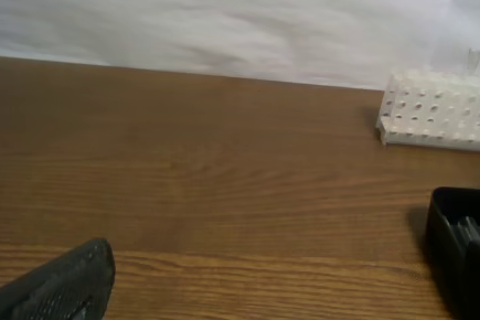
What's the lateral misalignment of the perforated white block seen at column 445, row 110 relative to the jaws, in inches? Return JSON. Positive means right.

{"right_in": 7.8}

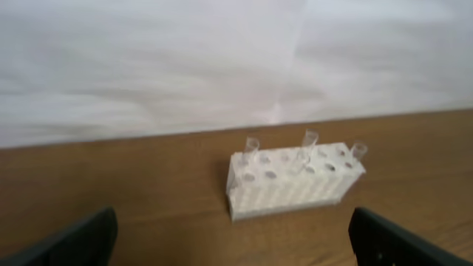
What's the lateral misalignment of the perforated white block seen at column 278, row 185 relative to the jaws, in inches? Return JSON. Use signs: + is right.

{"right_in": 2.2}

